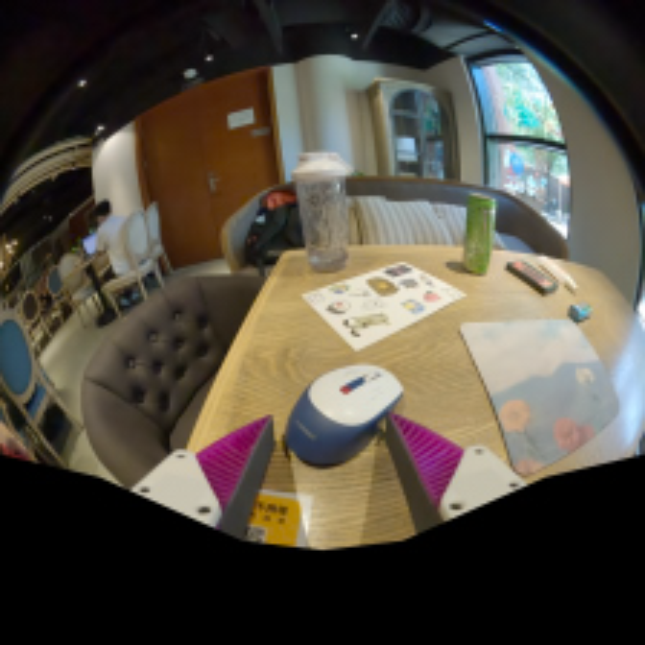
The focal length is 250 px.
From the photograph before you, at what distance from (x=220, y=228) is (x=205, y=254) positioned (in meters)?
0.406

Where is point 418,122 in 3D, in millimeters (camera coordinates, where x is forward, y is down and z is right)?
(1785, -2022, 972)

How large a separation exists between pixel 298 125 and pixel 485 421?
3037mm

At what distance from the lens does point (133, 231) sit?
1.769 metres

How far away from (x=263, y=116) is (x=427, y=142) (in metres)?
1.874

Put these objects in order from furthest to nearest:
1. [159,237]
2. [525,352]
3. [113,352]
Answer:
[159,237] → [113,352] → [525,352]

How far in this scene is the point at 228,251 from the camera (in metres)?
1.118

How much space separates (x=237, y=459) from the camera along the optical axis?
100 mm

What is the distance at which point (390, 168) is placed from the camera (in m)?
2.080

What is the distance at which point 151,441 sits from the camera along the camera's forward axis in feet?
1.195

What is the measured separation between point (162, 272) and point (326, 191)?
3.367 metres

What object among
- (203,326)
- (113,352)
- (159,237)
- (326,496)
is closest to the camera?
(326,496)

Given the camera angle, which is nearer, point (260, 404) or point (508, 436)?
point (508, 436)

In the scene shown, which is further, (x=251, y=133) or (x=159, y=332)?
(x=251, y=133)

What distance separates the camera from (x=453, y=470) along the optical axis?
0.080 m

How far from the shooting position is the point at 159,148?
2.068 m

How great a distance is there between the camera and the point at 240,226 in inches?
45.99

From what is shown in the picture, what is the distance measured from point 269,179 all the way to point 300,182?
8.798ft

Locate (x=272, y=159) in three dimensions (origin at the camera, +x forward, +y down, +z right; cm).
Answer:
(242.4, -186.6, -58.7)

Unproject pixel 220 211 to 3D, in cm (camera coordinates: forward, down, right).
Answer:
(269.1, -134.8, -125.7)

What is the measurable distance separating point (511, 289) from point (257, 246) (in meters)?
1.045

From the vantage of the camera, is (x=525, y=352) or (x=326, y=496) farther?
(x=525, y=352)

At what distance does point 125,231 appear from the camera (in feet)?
5.448
